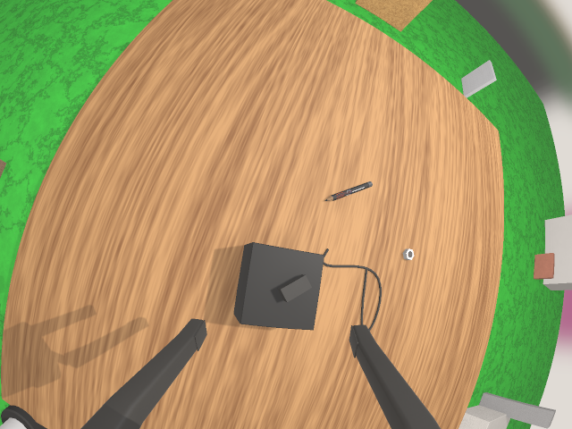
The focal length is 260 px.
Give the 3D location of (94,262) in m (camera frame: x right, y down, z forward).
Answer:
(-0.270, 0.067, 0.301)

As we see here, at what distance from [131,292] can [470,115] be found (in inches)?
37.82

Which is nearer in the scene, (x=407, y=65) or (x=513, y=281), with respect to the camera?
(x=407, y=65)

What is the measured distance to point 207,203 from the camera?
14.53 inches

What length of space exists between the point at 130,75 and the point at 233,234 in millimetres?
329

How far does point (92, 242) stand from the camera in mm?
305

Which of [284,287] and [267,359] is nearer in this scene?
[284,287]

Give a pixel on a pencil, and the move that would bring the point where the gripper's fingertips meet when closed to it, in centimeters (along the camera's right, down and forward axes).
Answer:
(349,191), offset (11.3, -11.1, 28.5)

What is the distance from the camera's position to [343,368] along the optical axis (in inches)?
15.33

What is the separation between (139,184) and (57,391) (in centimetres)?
36.8

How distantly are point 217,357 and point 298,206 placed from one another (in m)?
0.259

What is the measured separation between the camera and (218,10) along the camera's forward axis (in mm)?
433

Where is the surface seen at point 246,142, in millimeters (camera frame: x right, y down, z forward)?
(-63, -113, 403)

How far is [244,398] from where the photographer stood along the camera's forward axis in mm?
333

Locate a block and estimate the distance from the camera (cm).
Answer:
[294, 288], 30.6 cm

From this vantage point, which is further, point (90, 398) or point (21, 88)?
point (21, 88)

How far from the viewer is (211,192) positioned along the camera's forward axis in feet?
1.224

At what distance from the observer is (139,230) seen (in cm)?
33.2

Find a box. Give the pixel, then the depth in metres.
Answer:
(272, 275), 0.314 metres

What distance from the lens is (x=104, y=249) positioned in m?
0.309

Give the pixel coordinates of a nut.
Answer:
(409, 255)
